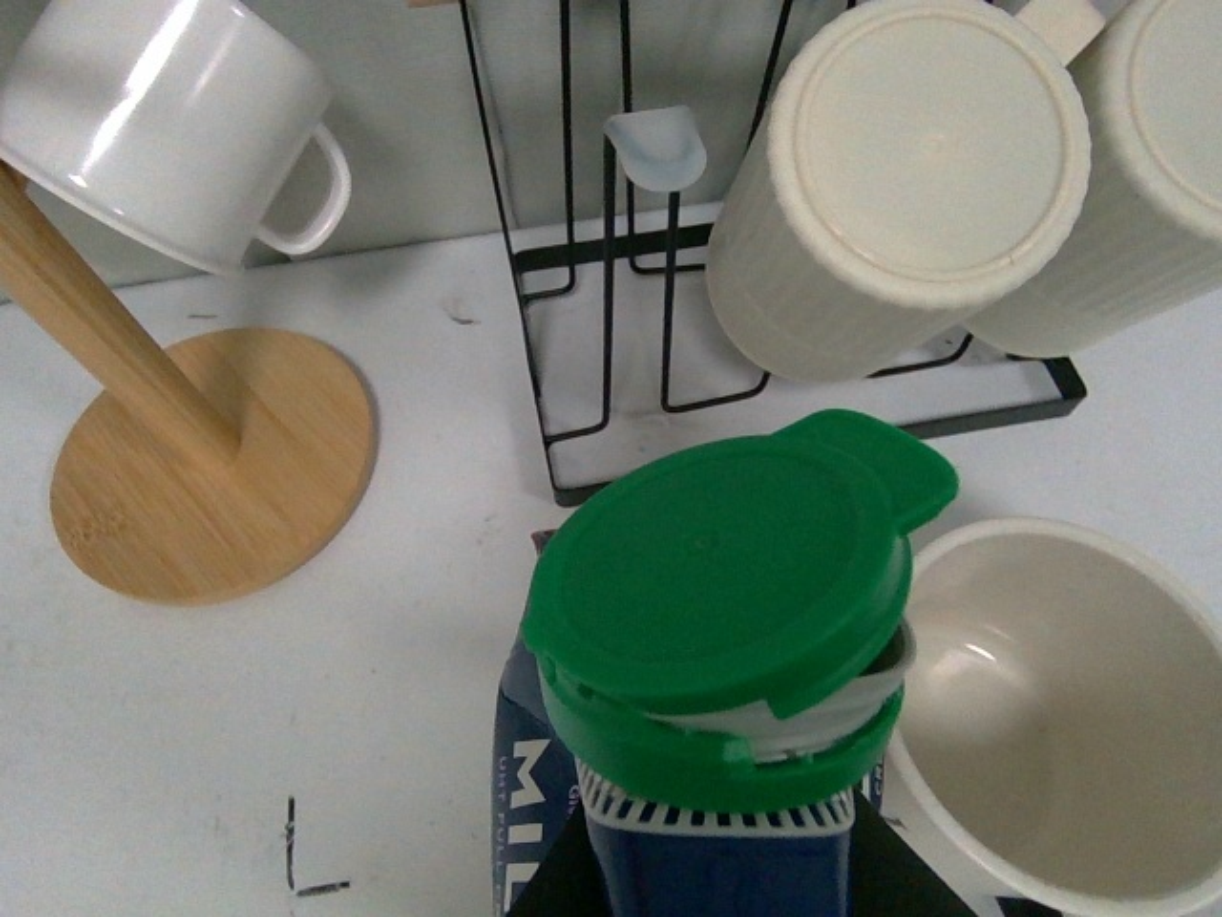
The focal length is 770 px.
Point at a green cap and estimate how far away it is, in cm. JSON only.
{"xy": [736, 574], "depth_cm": 6.3}
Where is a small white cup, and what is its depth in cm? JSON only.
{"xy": [1138, 256], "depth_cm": 18.9}
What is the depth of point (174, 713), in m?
0.260
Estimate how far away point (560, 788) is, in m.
0.118
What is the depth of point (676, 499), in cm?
7.1
